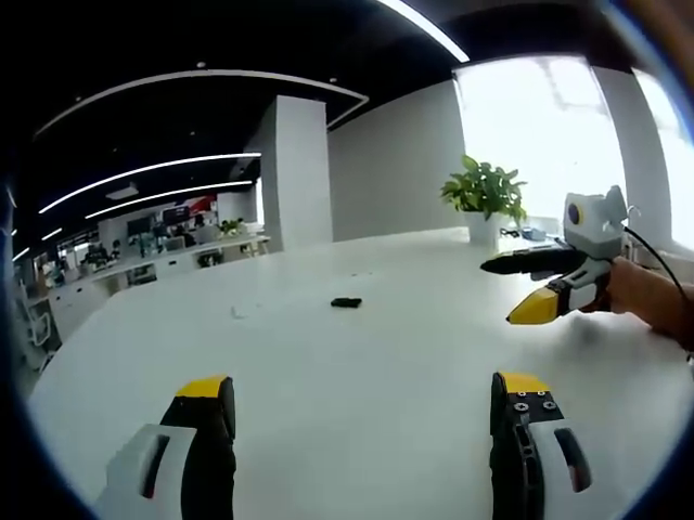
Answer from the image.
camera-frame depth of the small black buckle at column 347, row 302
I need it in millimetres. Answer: Approximately 328 millimeters
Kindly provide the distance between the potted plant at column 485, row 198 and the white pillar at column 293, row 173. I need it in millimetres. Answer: Approximately 2859 millimeters
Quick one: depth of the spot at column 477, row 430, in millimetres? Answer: Approximately 107 millimeters
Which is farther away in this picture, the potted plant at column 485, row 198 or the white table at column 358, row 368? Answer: The potted plant
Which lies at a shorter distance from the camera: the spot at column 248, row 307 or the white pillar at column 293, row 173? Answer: The spot at column 248, row 307
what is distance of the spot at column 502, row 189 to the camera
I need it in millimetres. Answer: Approximately 737 millimeters
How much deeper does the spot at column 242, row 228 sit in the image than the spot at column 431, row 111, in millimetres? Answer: Approximately 1619 millimeters
